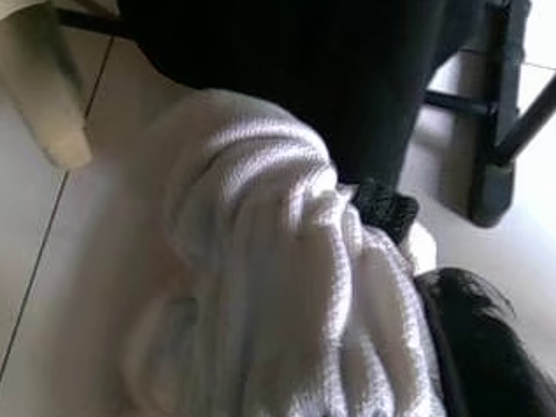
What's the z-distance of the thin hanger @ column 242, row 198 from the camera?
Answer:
No thin hanger in view
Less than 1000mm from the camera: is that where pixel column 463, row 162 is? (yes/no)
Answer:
Yes
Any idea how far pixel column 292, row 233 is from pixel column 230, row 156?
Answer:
18mm
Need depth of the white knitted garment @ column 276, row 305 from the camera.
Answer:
68mm
